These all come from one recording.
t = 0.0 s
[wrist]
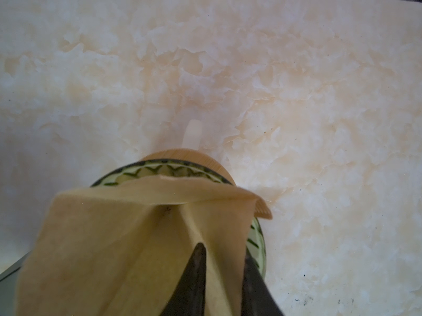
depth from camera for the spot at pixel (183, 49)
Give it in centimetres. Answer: 21.8
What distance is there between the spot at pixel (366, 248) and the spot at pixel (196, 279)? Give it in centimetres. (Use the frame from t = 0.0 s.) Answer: 31.6
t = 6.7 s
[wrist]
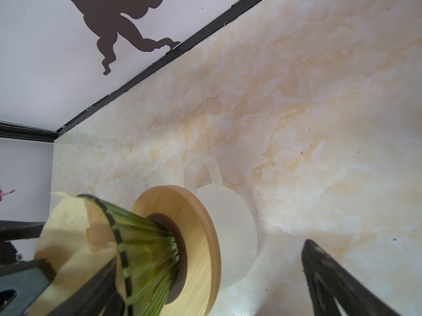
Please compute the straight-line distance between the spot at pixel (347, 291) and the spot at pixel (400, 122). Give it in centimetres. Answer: 14.3
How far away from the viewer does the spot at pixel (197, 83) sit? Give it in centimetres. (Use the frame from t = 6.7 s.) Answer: 26.4
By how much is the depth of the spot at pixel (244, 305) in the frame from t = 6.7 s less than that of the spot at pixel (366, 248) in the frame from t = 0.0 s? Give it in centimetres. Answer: 5.8
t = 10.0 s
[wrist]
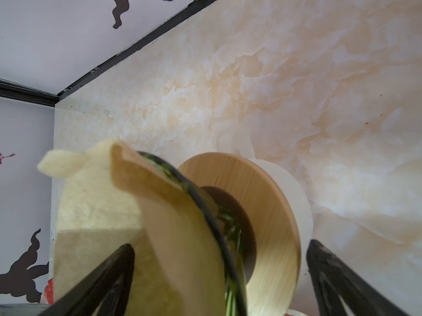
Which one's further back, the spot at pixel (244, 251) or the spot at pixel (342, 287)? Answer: spot at pixel (244, 251)
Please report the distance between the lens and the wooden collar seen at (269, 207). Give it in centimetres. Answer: 9.1
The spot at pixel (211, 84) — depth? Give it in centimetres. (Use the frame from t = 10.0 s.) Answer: 23.5
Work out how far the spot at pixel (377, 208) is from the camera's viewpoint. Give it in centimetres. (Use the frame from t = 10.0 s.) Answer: 13.7
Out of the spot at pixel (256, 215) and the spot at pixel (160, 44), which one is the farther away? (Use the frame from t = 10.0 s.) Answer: spot at pixel (160, 44)
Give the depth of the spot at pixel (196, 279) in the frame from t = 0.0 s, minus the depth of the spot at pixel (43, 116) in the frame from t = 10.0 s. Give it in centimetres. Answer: -54.3
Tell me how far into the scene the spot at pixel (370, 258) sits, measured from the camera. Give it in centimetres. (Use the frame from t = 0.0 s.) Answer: 26.2
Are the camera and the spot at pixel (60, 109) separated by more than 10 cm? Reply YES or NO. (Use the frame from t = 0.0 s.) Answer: YES
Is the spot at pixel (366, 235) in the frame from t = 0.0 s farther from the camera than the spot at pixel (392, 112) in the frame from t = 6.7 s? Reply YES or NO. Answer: YES
